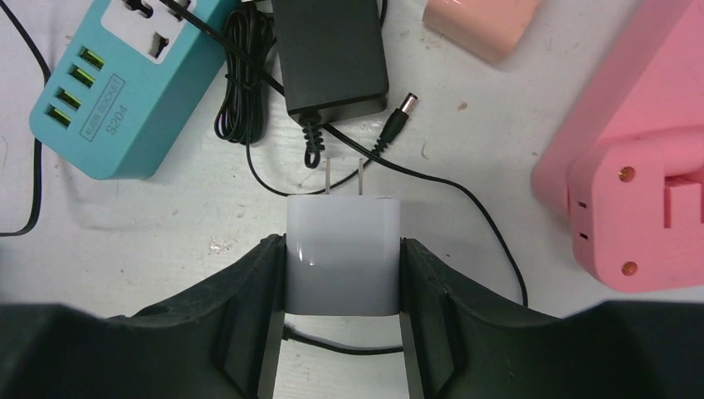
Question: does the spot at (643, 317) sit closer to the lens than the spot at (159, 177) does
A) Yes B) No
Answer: A

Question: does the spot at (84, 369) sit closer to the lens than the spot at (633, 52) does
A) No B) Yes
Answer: B

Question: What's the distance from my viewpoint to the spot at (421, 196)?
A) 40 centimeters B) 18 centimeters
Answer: B

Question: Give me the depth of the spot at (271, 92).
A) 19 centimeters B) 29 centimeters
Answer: A

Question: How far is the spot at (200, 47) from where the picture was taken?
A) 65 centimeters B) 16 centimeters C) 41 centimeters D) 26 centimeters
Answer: B

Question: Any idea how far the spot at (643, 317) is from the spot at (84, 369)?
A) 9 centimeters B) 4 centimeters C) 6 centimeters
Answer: C

